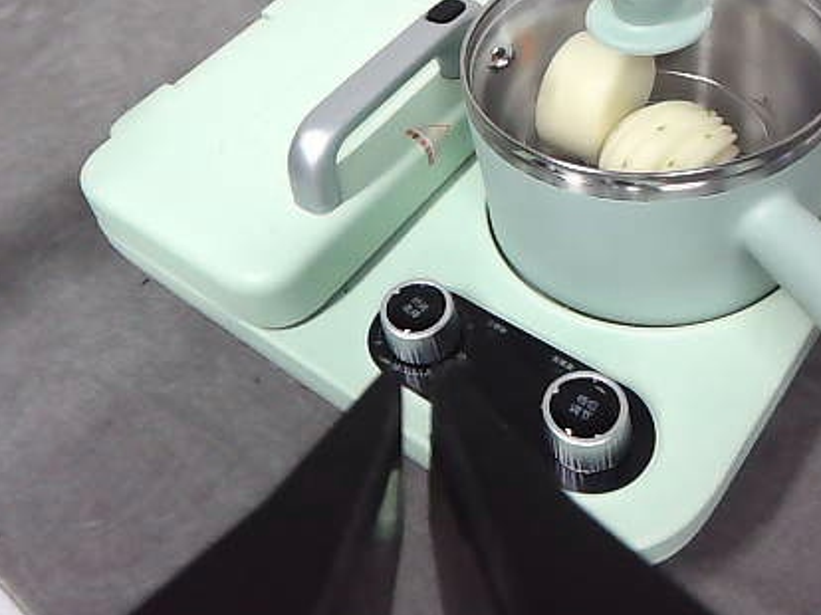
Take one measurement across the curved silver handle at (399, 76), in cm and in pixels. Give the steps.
True size ≈ 13.2 cm
Opposite edges: (292, 192), (470, 0)
Apparent size = √((470 − 292)² + (192 − 0)²) = 262 px
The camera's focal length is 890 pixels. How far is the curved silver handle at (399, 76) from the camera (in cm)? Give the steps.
Distance = focal length × true size / apparent size = 890 × 13.2 / 262 = 44.8 cm
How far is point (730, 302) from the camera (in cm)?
37.4
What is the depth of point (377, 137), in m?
0.43
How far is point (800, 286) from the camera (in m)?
0.32
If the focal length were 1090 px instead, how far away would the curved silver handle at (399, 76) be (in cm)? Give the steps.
Distance = focal length × true size / apparent size = 1090 × 13.2 / 262 = 54.9 cm
